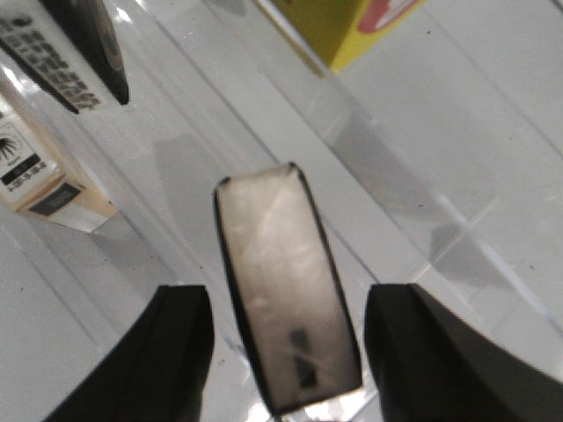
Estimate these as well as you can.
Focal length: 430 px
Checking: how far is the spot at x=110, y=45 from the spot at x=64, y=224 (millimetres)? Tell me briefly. About 90 mm.
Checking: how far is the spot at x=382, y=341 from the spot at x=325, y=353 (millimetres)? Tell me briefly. About 14 mm.
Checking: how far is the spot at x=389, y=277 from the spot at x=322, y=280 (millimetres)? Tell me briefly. About 171 mm.
